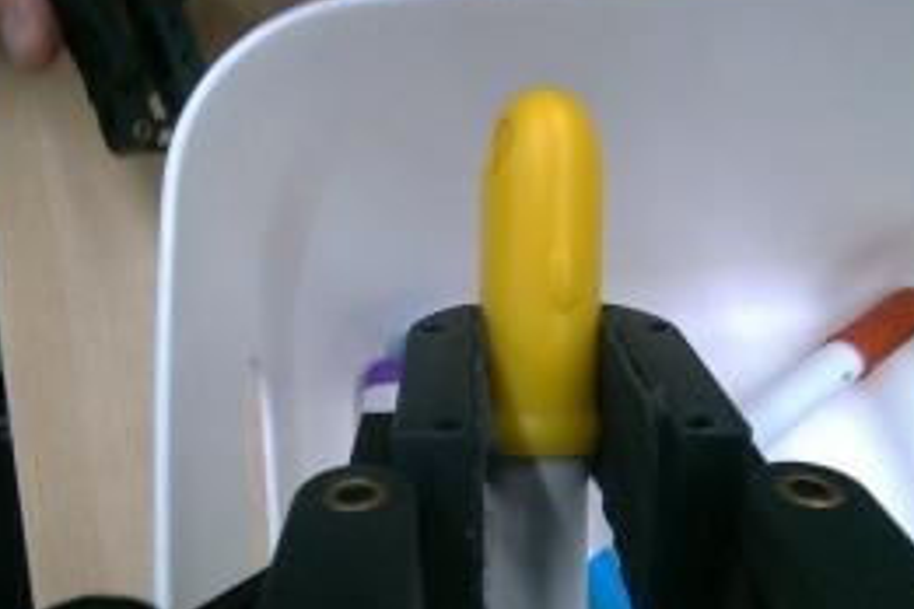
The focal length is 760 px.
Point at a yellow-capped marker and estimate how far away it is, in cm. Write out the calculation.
Location: (541, 190)
Edge pixels: (481, 273), (600, 273)
Size in pixels = 600 − 481 = 119 px
True size ≈ 1.5 cm
Distance from the camera = focal length × true size / size in pixels = 760 × 1.5 / 119 = 9.6 cm
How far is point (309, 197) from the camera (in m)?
0.17
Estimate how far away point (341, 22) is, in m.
0.13
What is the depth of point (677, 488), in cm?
7.3
